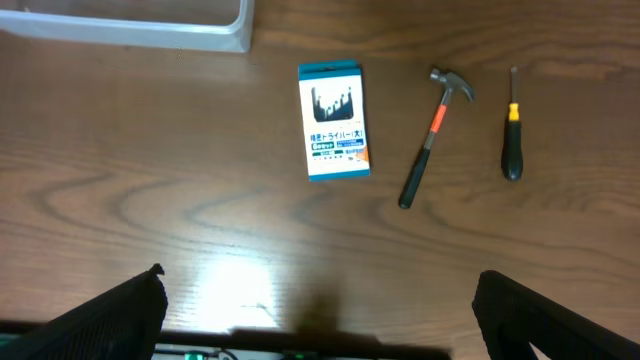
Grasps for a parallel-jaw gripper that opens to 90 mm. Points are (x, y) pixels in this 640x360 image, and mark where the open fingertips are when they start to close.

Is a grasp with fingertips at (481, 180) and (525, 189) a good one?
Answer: No

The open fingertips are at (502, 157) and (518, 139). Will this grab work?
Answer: No

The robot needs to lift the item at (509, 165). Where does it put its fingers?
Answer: [[496, 141], [524, 142]]

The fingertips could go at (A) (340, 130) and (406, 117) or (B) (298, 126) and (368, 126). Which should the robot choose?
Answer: B

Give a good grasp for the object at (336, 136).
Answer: [[297, 126], [367, 119]]

